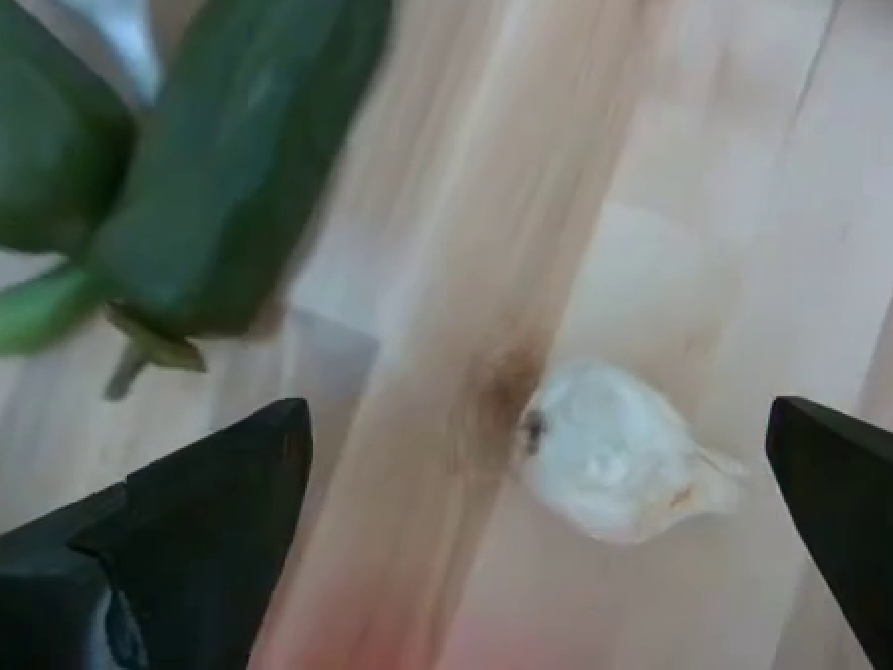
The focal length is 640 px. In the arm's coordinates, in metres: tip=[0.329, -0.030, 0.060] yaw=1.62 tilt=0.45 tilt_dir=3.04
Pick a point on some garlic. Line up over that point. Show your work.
Garlic: pixel (614, 464)
Going straight down, the gripper lands at: (502, 414)
Error right in the image: about 0.021 m
Error up in the image: about -0.009 m
Image right, in the arm's axes = (cos(yaw), sin(yaw)) = (cos(1.62), sin(1.62)) = (-0.049, 0.999)
Image up, in the arm's axes = (-sin(yaw), cos(yaw)) = (-0.999, -0.049)
Move = error right * image right + error up * image up = 0.021 * (-0.049, 0.999) + (-0.009) * (-0.999, -0.049) = (0.008, 0.021) m
New position = tip + move = (0.329, -0.030) + (0.008, 0.021) = (0.337, -0.009) m
Length of the move = sqrt(0.008^2 + 0.021^2) = 0.022 m
Already lined up (within 0.02 m)? 0.022 >= 0.02, so no
